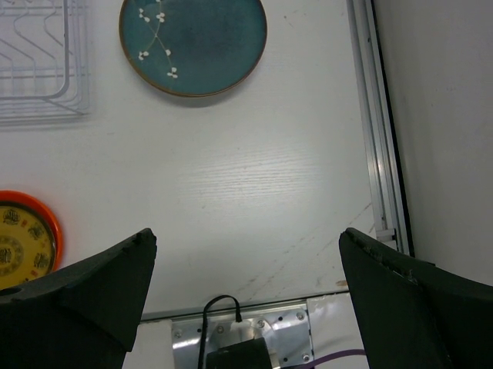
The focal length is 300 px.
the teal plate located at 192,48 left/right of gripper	left
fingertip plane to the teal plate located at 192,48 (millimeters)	377
